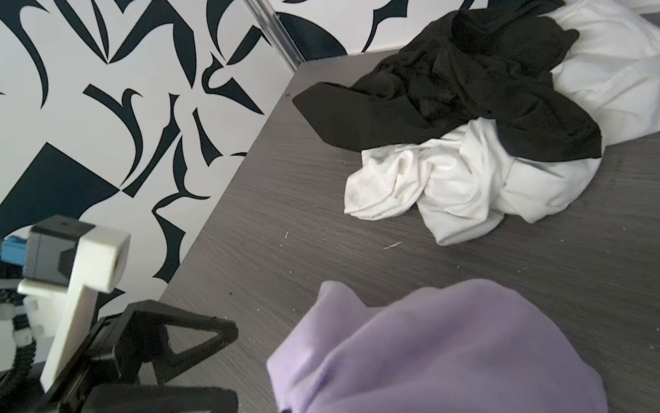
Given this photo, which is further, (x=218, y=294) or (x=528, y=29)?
(x=218, y=294)

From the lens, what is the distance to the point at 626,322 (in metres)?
0.28

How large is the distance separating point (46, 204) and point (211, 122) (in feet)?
1.13

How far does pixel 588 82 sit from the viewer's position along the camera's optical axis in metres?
0.35

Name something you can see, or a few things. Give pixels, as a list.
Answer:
- lavender cloth (454, 387)

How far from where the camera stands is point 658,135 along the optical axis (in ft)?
1.13

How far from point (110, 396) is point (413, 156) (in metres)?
0.33

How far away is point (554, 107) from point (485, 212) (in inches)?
4.28

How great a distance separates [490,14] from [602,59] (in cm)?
16.0

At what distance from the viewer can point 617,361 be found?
26.8cm

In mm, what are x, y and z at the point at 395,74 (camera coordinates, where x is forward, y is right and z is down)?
(435, 78, -150)

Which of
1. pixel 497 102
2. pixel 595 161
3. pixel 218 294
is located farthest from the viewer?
pixel 218 294

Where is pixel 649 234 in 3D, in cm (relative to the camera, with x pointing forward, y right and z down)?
(30.4, 26.7, 2.3)

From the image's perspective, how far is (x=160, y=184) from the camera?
2.245ft

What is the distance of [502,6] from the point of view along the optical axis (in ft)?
1.56

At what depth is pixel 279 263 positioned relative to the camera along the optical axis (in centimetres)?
51.6

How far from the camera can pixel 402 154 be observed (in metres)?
0.38

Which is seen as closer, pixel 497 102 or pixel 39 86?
pixel 497 102
